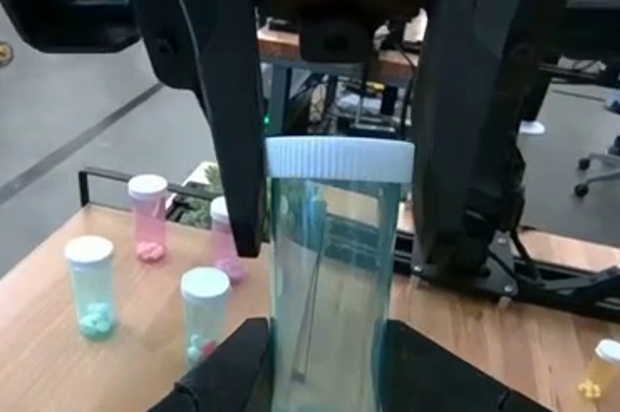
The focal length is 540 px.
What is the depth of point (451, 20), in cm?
10.8
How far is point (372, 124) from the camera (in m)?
2.614
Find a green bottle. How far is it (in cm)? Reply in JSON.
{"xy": [327, 309], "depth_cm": 9.8}
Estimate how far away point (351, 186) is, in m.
0.094
